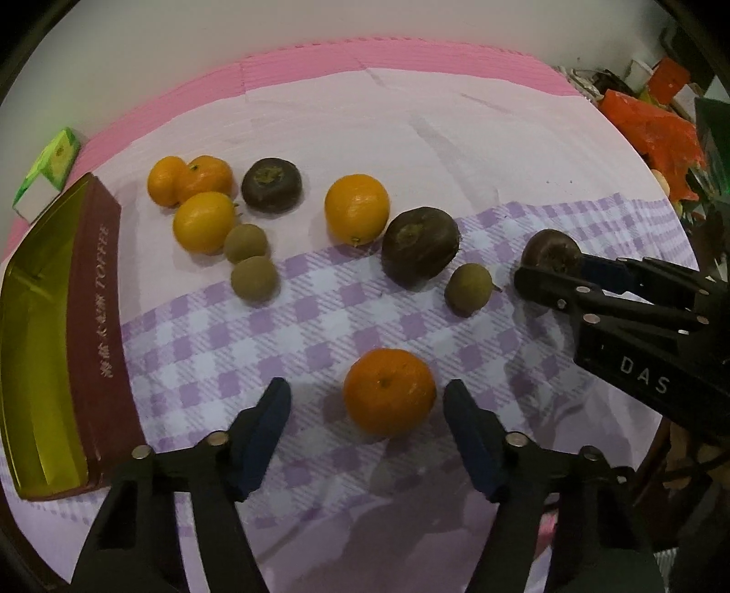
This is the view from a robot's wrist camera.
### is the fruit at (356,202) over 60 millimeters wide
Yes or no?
No.

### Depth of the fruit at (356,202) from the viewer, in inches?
5.1

